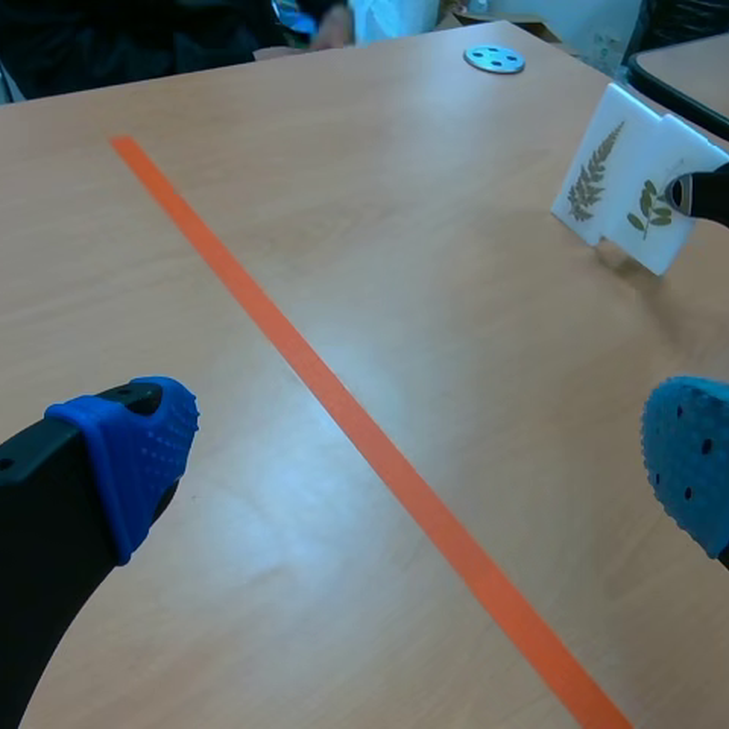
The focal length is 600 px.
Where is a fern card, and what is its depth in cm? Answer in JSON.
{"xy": [621, 125], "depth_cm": 42.2}
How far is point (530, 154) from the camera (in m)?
0.555
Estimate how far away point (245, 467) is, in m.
0.319
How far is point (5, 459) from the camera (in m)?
0.079
